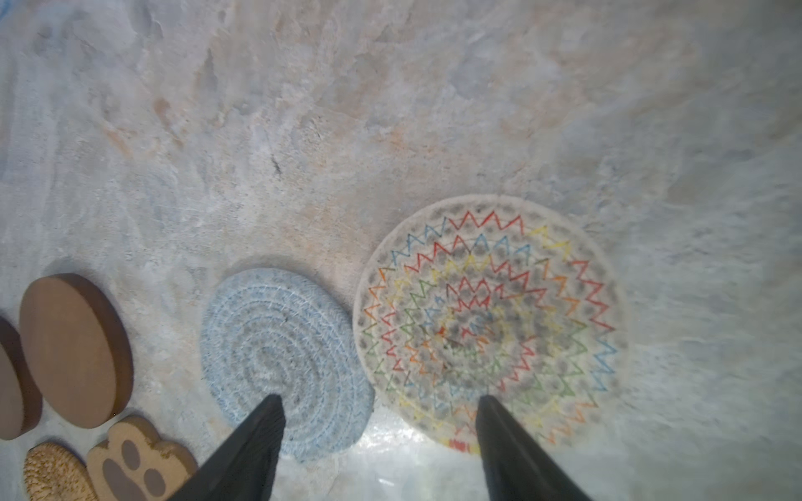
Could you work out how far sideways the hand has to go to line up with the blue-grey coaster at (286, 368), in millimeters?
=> left 48
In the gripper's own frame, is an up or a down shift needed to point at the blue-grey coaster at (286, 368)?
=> down
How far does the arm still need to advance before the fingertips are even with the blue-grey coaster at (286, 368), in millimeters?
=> 46
